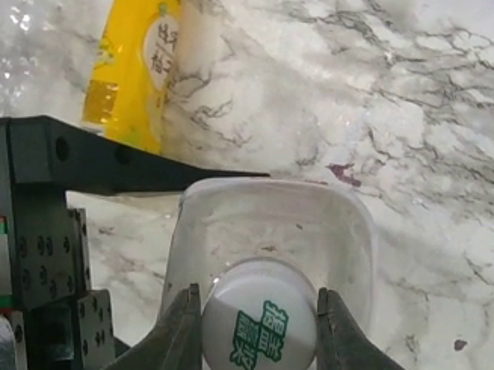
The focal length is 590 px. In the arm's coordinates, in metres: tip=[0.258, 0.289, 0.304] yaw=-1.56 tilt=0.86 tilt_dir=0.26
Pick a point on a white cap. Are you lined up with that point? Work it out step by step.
White cap: pixel (262, 305)
Spot straight below the gripper: (268, 305)
Error right in the image ≈ 0.003 m
Error up in the image ≈ 0.002 m
Image right, in the arm's axes = (cos(yaw), sin(yaw)) = (cos(-1.56), sin(-1.56)) = (0.011, -1.000)
Image up, in the arm's axes = (-sin(yaw), cos(yaw)) = (1.000, 0.011)
Move = error right * image right + error up * image up = 0.003 * (0.011, -1.000) + 0.002 * (1.000, 0.011) = (0.002, -0.003) m
Target = tip + move = (0.258, 0.289) + (0.002, -0.003) = (0.260, 0.286) m
Length of the move = sqrt(0.002^2 + (-0.003)^2) = 0.004 m
Lined up (within 0.02 m)? 0.004 < 0.02, so yes
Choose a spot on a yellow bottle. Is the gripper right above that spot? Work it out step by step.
Yellow bottle: pixel (133, 64)
Spot straight below the gripper: (268, 305)
Error right in the image ≈ -0.166 m
Error up in the image ≈ 0.120 m
Image right, in the arm's axes = (cos(yaw), sin(yaw)) = (cos(-1.56), sin(-1.56)) = (0.011, -1.000)
Image up, in the arm's axes = (-sin(yaw), cos(yaw)) = (1.000, 0.011)
Move = error right * image right + error up * image up = -0.166 * (0.011, -1.000) + 0.120 * (1.000, 0.011) = (0.118, 0.167) m
Target = tip + move = (0.258, 0.289) + (0.118, 0.167) = (0.376, 0.456) m
Length of the move = sqrt(0.118^2 + 0.167^2) = 0.204 m
Lined up (within 0.02 m)? 0.204 >= 0.02, so no
